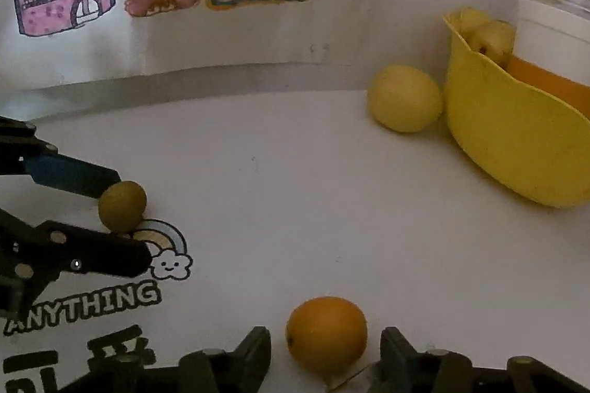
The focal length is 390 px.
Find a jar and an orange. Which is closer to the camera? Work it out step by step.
Jar: pixel (564, 36), depth ≈ 20.8 cm
Orange: pixel (326, 335), depth ≈ 15.4 cm
Comparison: 15.4 < 20.8
Answer: orange
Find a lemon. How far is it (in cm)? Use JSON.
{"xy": [404, 98], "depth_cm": 28.4}
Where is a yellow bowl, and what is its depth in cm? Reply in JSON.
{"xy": [530, 145], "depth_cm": 23.8}
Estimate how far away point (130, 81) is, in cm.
24.8
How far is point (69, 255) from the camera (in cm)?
12.3
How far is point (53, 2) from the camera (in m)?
0.171
